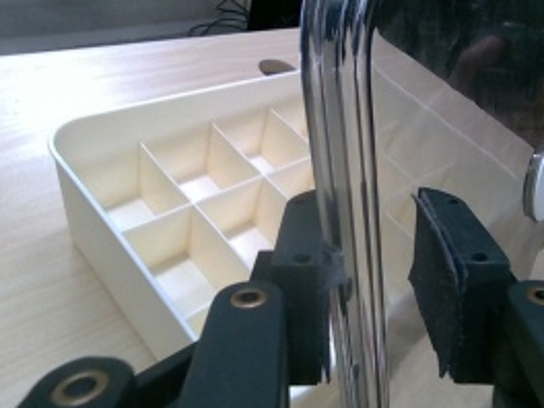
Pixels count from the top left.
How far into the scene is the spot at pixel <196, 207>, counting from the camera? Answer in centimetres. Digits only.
28.0
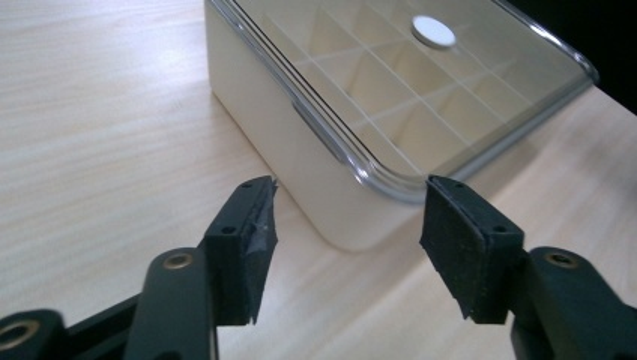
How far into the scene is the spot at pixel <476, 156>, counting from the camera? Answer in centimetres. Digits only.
18.0
